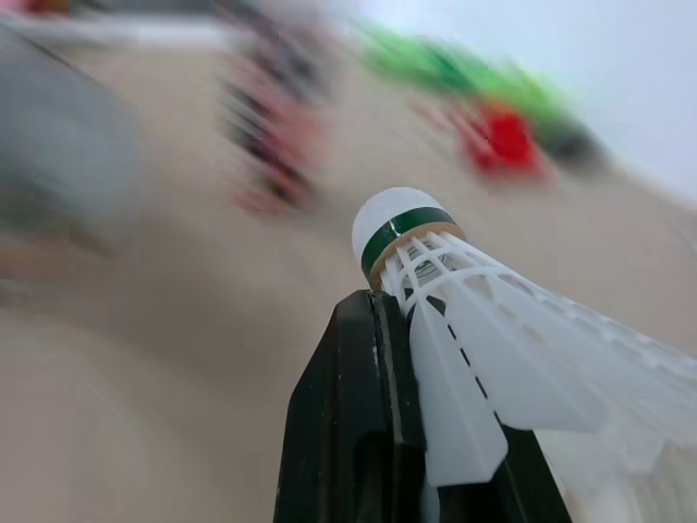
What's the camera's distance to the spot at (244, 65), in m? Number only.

0.275

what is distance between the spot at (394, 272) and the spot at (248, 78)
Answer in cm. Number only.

23.9

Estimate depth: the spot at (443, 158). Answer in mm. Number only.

482

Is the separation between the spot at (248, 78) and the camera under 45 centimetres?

yes

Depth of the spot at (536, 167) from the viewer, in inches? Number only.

20.3

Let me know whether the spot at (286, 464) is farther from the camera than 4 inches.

no

